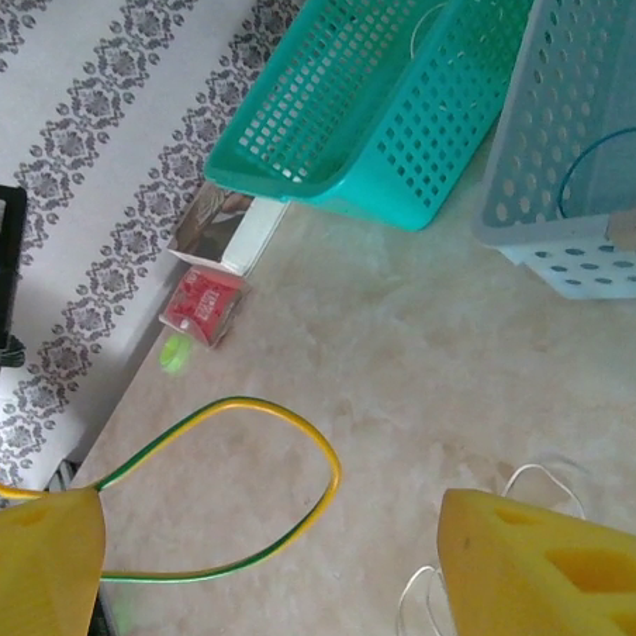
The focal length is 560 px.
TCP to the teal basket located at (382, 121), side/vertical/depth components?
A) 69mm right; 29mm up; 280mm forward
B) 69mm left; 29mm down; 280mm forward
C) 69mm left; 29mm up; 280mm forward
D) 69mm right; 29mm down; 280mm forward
A
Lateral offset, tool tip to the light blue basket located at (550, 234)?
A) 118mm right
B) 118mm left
A
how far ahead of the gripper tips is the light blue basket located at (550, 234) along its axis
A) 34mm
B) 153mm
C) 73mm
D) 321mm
B
